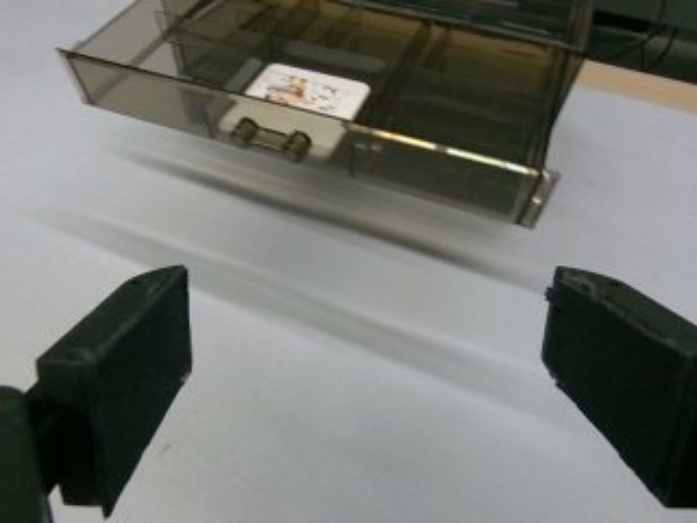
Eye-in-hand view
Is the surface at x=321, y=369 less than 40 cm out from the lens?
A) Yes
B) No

A

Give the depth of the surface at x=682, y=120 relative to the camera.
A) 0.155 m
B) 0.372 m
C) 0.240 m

B

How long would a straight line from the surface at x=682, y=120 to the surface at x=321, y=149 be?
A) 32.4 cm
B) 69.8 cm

A

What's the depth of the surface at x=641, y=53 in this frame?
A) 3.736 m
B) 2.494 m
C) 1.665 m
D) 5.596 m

C

